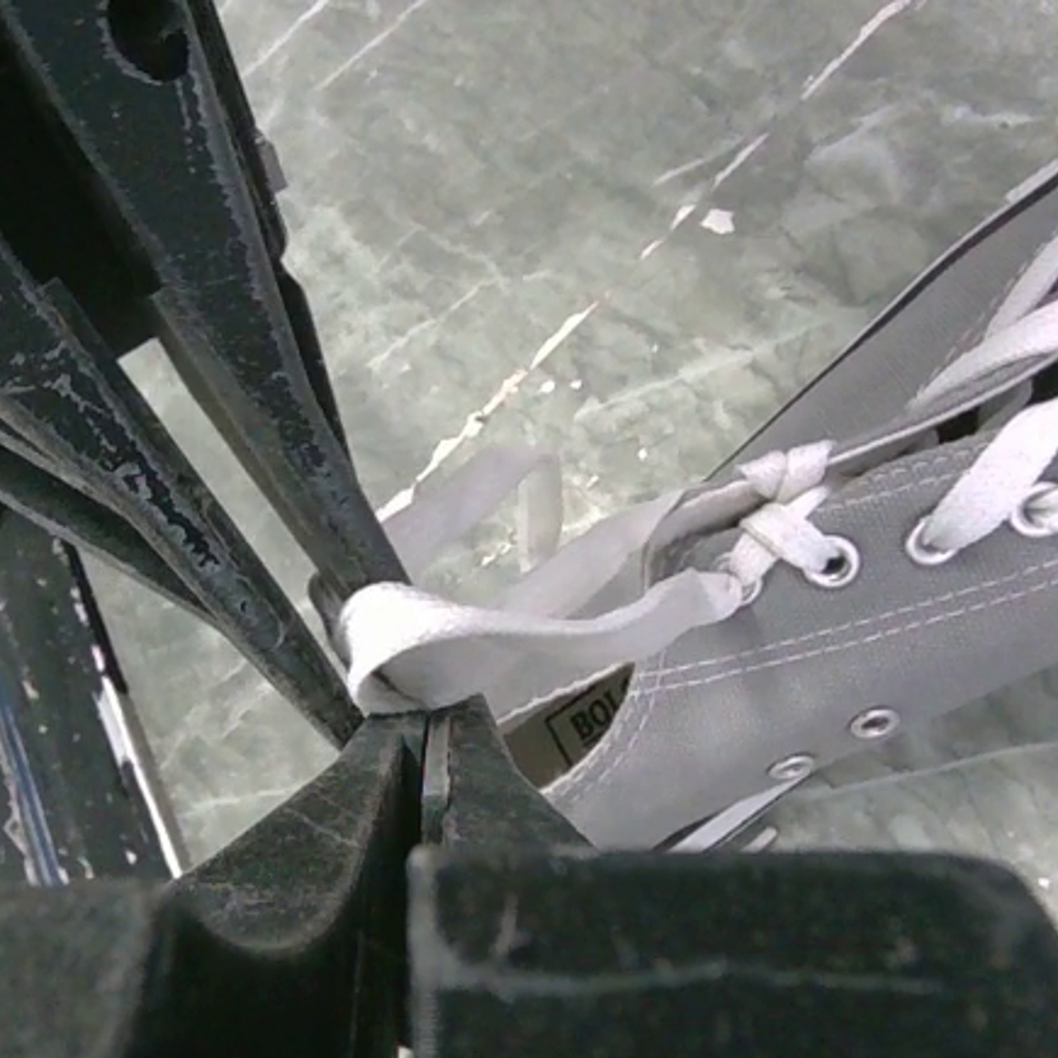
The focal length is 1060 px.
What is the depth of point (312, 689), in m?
0.126
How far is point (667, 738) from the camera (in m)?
0.191
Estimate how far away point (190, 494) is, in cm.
11.5
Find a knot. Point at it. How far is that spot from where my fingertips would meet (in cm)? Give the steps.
Where the fingertips would meet: at (437, 711), depth ≈ 14.9 cm
Knot: at (784, 473), depth ≈ 17.5 cm
Ahead = object depth - fingertip depth = 17.5 - 14.9 = 2.6 cm
Right of the fingertips ≈ 5.7 cm
Down from the fingertips ≈ -3.6 cm
Straight-line distance = √(ahead² + right² + down²) = √(2.6² + 5.7² + (-3.6)²) = 7.2 cm
